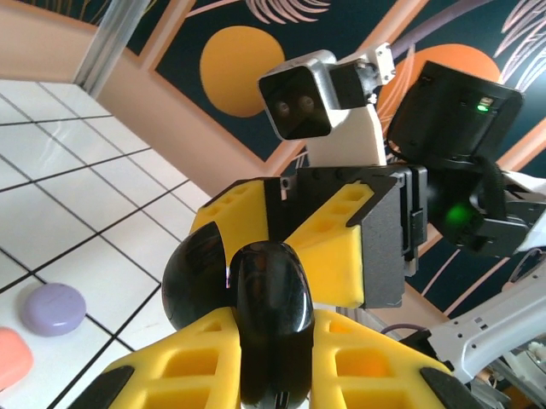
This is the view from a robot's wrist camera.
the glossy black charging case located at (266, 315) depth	7.6 centimetres
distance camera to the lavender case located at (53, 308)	29.0 centimetres
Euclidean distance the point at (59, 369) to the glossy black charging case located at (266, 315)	28.8 centimetres
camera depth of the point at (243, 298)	8.1 centimetres
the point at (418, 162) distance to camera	22.6 centimetres
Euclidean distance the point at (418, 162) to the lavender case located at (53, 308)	31.9 centimetres
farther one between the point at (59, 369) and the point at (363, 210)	the point at (59, 369)
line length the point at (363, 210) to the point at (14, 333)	28.2 centimetres
